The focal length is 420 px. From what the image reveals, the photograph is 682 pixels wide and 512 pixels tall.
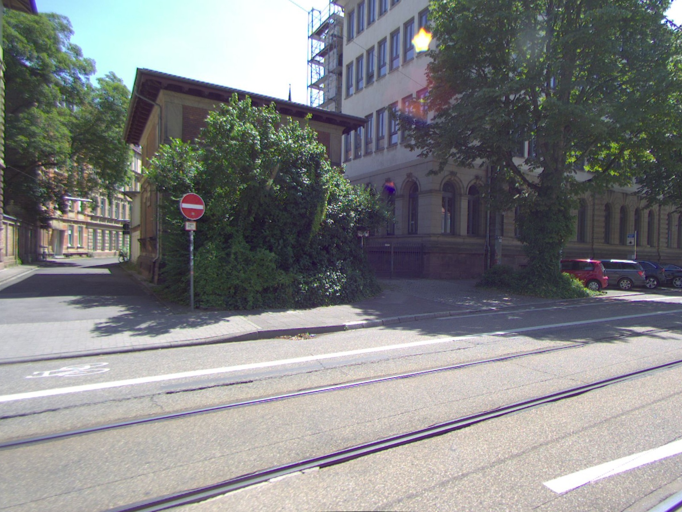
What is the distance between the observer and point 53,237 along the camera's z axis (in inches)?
1681

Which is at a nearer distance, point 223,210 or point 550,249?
point 223,210

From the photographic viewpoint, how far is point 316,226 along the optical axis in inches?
504

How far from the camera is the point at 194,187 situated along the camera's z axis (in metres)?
12.4

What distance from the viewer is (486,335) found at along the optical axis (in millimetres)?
7241

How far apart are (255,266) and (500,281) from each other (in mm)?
11233

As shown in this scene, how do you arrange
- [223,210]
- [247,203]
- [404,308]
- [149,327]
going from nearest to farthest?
[149,327] → [404,308] → [223,210] → [247,203]

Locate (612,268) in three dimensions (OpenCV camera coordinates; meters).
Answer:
(14.04, 0.63, 20.87)

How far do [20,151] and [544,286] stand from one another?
3812 centimetres

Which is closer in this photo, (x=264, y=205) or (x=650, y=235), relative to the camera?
(x=264, y=205)

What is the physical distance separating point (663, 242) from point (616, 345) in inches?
1473

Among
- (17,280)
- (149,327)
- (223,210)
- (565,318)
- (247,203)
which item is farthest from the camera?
(17,280)

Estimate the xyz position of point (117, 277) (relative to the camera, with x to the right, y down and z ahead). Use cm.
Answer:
(-824, 75, 1610)

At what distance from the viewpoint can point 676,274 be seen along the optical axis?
2328 cm

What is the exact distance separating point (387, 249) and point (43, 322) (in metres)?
19.4

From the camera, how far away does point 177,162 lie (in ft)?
42.8

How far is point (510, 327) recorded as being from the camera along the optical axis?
8046 millimetres

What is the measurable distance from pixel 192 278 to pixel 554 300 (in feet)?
36.4

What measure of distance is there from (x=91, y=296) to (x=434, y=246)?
53.6 ft

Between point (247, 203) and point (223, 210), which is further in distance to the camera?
point (247, 203)

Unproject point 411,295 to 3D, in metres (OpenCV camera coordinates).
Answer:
(2.31, 1.23, 13.47)

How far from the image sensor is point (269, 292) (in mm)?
11274

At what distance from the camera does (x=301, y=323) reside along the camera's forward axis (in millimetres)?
8980
